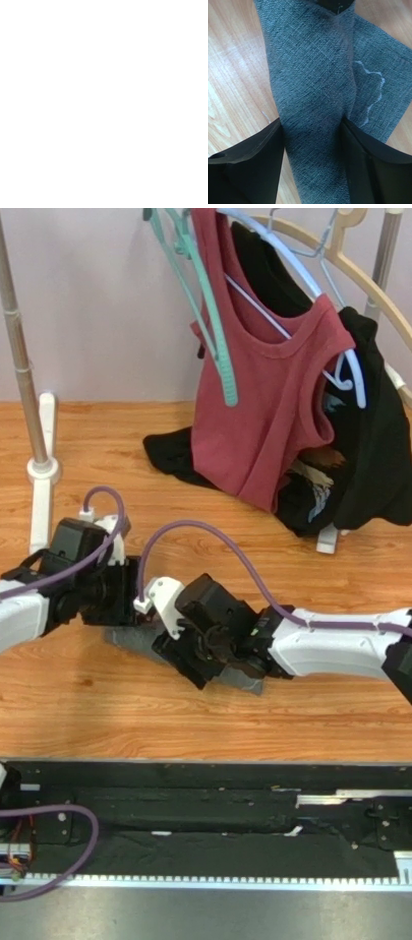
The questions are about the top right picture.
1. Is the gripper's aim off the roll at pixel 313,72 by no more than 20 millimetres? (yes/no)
No
